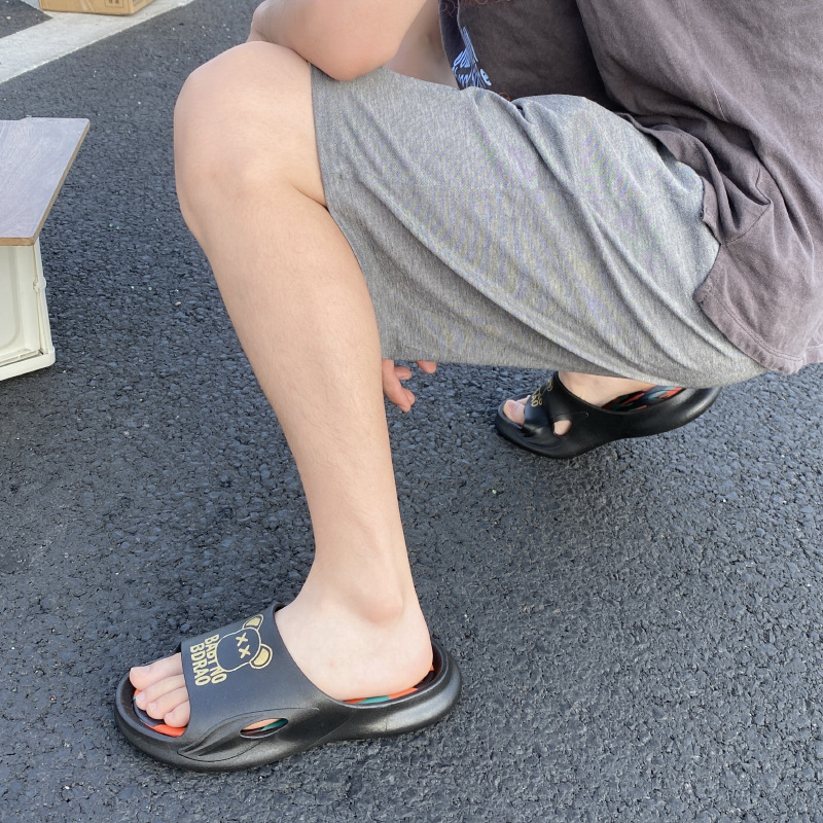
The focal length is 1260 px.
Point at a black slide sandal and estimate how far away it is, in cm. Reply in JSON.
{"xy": [273, 691], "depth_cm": 103.2}
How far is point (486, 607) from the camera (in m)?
1.209
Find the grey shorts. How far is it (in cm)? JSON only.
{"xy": [522, 233], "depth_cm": 98.1}
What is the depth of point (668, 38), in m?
0.978
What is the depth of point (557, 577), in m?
1.245
